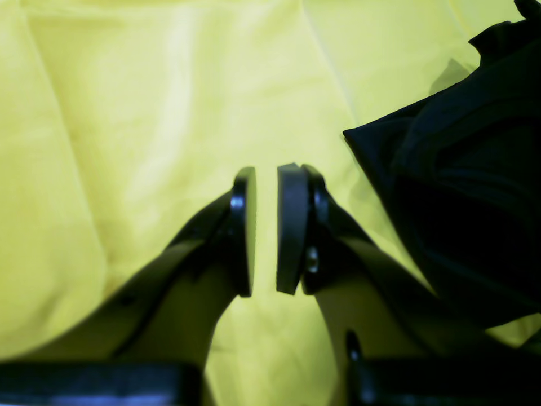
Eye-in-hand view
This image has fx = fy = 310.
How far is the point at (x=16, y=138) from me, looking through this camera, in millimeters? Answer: about 199mm
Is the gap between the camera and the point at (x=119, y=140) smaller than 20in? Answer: yes
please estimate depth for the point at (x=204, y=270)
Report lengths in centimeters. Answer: about 8.1cm
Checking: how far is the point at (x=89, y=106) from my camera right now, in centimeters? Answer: about 21.7cm
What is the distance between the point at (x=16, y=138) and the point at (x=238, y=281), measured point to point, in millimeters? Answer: about 193mm
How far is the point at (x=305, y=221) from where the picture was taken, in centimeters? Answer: about 9.7cm
